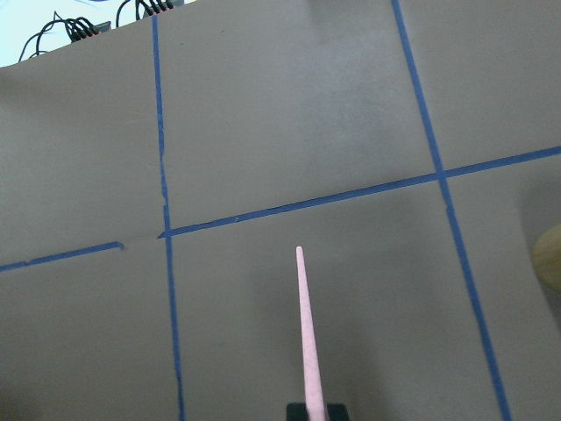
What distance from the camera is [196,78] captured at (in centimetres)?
67.0

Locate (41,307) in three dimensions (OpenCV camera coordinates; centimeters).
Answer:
(-38.4, 15.7, 64.6)

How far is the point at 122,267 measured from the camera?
0.625m

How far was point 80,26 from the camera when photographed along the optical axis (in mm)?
843

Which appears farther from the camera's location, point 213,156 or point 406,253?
point 213,156

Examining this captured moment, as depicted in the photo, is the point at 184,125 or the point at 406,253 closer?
the point at 406,253

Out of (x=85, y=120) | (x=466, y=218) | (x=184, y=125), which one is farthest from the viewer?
(x=85, y=120)

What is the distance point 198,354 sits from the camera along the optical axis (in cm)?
56.2

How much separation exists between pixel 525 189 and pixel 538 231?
54 mm

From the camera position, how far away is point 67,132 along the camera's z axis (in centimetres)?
71.6

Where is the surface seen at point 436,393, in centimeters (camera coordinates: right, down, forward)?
(18.2, 21.7, 47.7)

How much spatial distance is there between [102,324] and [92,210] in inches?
7.30

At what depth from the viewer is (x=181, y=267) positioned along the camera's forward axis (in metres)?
0.599

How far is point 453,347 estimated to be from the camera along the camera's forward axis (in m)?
0.483

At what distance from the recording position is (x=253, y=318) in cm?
55.3

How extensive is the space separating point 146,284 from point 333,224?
29.3cm

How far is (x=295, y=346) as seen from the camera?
20.85 inches

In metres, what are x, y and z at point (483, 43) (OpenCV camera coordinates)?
(0.279, -0.229, 0.559)

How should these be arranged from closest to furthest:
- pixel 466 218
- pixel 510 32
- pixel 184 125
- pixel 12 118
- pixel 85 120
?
pixel 466 218 < pixel 510 32 < pixel 184 125 < pixel 85 120 < pixel 12 118

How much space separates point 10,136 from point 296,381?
672mm

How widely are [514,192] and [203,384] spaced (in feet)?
1.559

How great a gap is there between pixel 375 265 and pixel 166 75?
0.466 metres

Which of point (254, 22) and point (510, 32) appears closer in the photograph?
point (510, 32)
